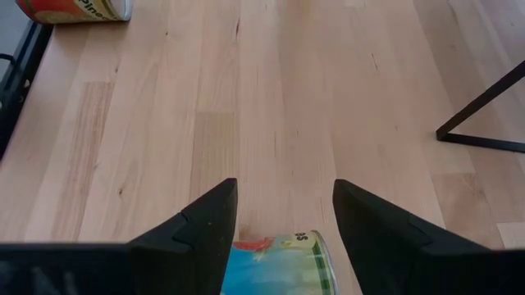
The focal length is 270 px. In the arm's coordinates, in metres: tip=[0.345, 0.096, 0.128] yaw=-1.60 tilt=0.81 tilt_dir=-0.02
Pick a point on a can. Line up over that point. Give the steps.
Can: at (277, 265)
Spot straight below the gripper: (275, 237)
Error right in the picture ≈ -0.001 m
Error up in the picture ≈ -0.025 m
Picture right, in the arm's axes = (cos(yaw), sin(yaw)) = (cos(-1.60), sin(-1.60)) = (-0.029, -1.000)
Picture up, in the arm's axes = (-sin(yaw), cos(yaw)) = (1.000, -0.029)
Move = error right × picture right + error up × picture up = -0.001 × (-0.029, -1.000) + (-0.025) × (1.000, -0.029) = (-0.025, 0.002) m
New position = tip + move = (0.345, 0.096) + (-0.025, 0.002) = (0.320, 0.098) m
Length of the move = √((-0.025)² + 0.002²) = 0.025 m
Already lined up (within 0.02 m)? 0.025 ≥ 0.02, so no
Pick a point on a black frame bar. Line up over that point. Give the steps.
Black frame bar: at (496, 144)
Spot straight below the gripper: (275, 237)
Error right in the picture ≈ 0.233 m
Error up in the picture ≈ 0.093 m
Picture right, in the arm's axes = (cos(yaw), sin(yaw)) = (cos(-1.60), sin(-1.60)) = (-0.029, -1.000)
Picture up, in the arm's axes = (-sin(yaw), cos(yaw)) = (1.000, -0.029)
Move = error right × picture right + error up × picture up = 0.233 × (-0.029, -1.000) + 0.093 × (1.000, -0.029) = (0.086, -0.236) m
New position = tip + move = (0.345, 0.096) + (0.086, -0.236) = (0.431, -0.140) m
Length of the move = √(0.086² + (-0.236)²) = 0.251 m
Already lined up (within 0.02 m)? 0.251 ≥ 0.02, so no
